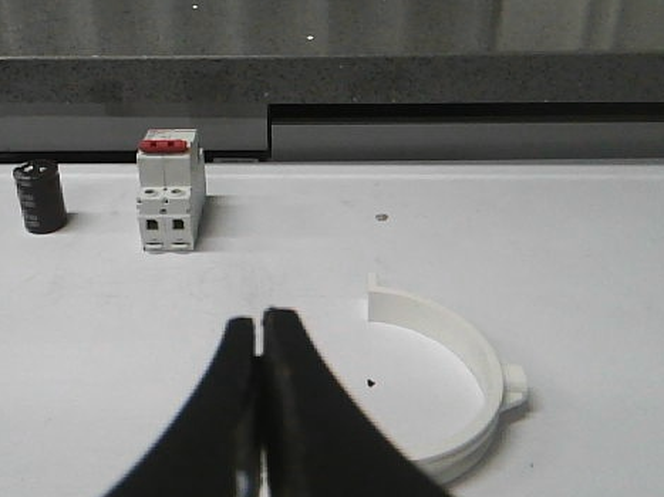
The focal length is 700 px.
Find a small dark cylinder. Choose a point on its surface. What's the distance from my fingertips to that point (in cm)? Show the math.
Where the fingertips would meet: at (273, 368), depth ≈ 11.7 cm
Small dark cylinder: at (37, 179), depth ≈ 48.3 cm
Forward = object depth - fingertip depth = 48.3 - 11.7 = 36.6 cm
Right of the fingertips ≈ -15.3 cm
Down from the fingertips ≈ -3.0 cm
Straight-line distance = √(forward² + right² + down²) = √(36.6² + (-15.3)² + (-3.0)²) = 39.8 cm
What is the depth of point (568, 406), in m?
0.342
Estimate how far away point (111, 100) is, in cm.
56.4
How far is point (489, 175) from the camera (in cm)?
55.5
